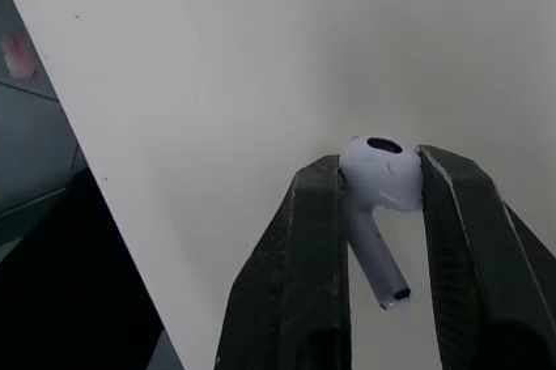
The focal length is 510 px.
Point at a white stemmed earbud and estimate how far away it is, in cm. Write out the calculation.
Location: (382, 173)
Edges: (380, 137), (380, 303)
Size in pixels = 303 - 137 = 166 px
Real size ~ 3.1 cm
Distance = focal length * real size / size in pixels = 510 * 3.1 / 166 = 9.5 cm
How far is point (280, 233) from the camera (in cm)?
7.4
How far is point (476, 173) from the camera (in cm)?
8.0
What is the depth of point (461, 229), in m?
0.070
